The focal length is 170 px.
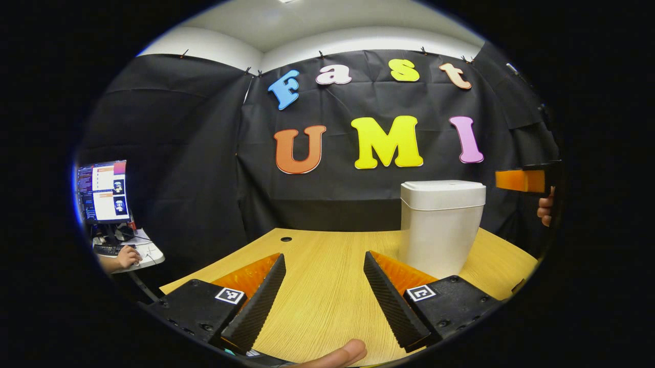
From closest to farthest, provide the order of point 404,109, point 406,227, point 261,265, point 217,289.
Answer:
point 217,289 → point 261,265 → point 406,227 → point 404,109

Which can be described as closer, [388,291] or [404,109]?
[388,291]

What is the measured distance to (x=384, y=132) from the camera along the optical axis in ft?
2.290

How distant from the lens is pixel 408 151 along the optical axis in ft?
2.177

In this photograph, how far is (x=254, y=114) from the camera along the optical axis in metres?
0.808

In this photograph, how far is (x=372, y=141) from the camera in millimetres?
710

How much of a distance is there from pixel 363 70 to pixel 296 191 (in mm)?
894

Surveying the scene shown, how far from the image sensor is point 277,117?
798 mm

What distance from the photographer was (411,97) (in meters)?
0.655

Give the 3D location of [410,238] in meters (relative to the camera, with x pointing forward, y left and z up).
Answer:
(0.299, -0.180, -0.126)

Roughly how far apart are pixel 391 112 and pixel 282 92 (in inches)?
24.87

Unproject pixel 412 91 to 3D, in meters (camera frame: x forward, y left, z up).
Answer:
(0.648, -0.466, 0.589)

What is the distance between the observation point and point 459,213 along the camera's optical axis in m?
0.249

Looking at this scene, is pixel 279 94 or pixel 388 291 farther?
pixel 279 94

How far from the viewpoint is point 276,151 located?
0.801 meters

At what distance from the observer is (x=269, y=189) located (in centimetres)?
80.4

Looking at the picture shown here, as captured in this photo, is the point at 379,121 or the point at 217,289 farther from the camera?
the point at 379,121

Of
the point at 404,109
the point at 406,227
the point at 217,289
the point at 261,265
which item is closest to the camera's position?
the point at 217,289

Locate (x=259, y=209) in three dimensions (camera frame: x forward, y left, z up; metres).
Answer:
(0.827, 0.362, -0.140)

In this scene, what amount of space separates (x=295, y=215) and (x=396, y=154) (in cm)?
58.5

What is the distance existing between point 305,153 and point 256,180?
0.306 m

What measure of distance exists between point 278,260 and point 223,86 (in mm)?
1094

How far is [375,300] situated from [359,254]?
0.215 metres
